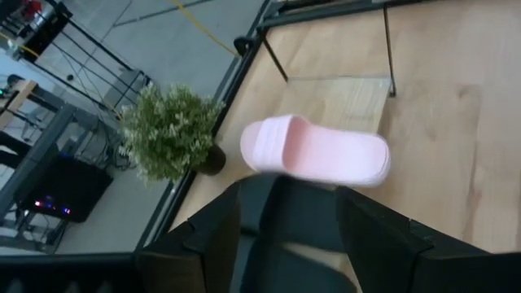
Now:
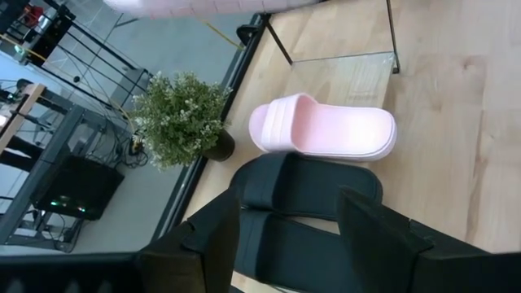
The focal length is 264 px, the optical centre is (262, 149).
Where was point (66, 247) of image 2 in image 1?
[48, 249]
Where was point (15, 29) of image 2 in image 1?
[11, 22]
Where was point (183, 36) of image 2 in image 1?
[181, 40]
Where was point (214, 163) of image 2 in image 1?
[203, 178]
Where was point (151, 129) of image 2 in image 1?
[138, 143]
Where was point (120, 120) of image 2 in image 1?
[113, 121]
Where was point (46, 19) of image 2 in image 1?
[42, 15]
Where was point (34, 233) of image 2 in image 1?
[15, 233]
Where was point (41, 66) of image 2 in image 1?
[34, 62]
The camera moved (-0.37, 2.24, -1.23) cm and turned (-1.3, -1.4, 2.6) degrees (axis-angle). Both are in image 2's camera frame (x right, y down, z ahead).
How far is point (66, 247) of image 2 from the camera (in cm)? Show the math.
In image 1: (48, 249)
Lens distortion: small
Without the rotation = (48, 249) rotated by (1.3, 1.4, -2.6) degrees = (65, 250)
Parallax in y = 250 - 247 = 3 px, too small to triangulate
Depth ≈ 227.2 cm
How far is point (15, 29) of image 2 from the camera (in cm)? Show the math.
In image 1: (11, 22)
Lens distortion: small
Without the rotation = (11, 22) rotated by (1.3, 1.4, -2.6) degrees = (15, 29)
Parallax in x = 15 - 15 = 0 px, too small to triangulate
Depth ≈ 202.6 cm
